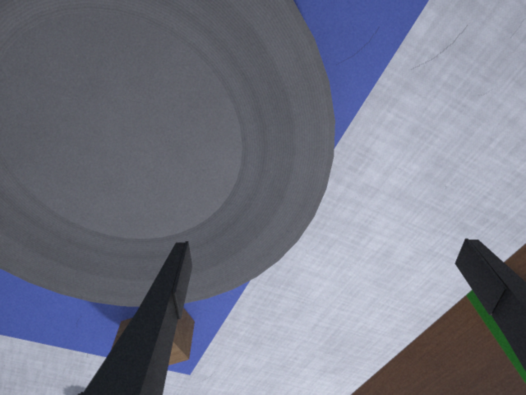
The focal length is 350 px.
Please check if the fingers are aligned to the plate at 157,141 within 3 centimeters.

No

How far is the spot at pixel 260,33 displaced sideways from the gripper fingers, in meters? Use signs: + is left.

0.022

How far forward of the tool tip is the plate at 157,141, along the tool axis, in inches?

4.0

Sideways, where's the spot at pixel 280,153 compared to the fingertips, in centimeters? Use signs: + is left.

1.1

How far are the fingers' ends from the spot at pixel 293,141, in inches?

3.7

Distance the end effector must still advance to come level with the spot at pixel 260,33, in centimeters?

9.2

